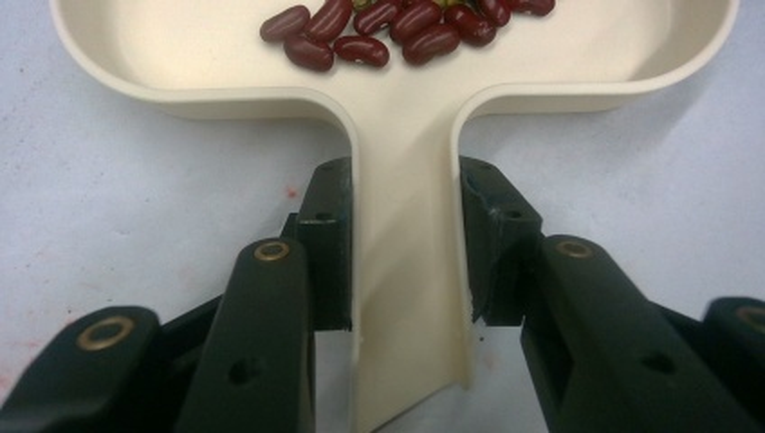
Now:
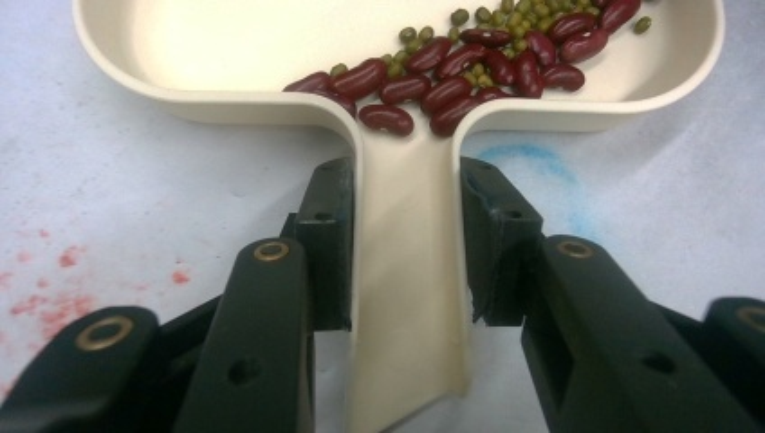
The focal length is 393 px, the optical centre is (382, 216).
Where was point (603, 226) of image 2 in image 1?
hidden
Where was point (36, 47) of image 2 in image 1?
out of view
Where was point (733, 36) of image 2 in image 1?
out of view
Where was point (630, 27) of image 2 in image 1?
out of view
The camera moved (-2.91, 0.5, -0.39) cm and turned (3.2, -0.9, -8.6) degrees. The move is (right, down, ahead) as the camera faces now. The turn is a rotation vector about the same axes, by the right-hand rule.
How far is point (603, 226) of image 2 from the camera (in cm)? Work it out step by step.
In image 1: hidden, so can't triangulate
Depth ≈ 11.4 cm
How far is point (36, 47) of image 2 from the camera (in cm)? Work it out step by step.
In image 1: out of view, so can't triangulate
Depth ≈ 12.3 cm
